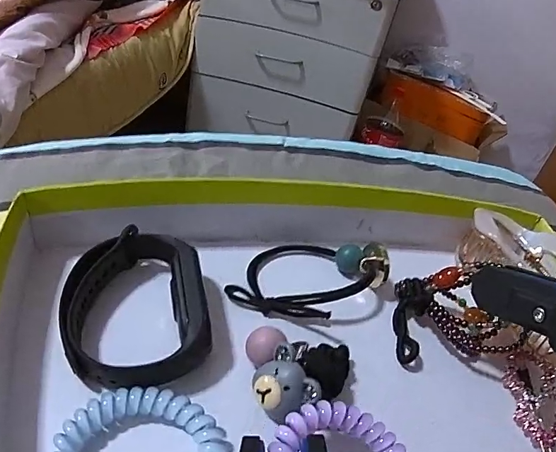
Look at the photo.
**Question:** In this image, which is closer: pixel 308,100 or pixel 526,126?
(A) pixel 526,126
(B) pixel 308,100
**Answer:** (B)

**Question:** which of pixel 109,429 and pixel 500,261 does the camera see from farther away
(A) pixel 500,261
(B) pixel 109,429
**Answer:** (A)

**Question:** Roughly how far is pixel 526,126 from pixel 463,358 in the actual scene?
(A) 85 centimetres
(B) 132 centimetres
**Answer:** (B)

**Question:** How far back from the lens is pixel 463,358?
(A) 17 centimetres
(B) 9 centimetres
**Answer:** (A)

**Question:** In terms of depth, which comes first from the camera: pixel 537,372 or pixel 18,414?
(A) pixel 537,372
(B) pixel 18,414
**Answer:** (B)

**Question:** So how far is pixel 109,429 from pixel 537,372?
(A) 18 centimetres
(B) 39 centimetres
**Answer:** (A)

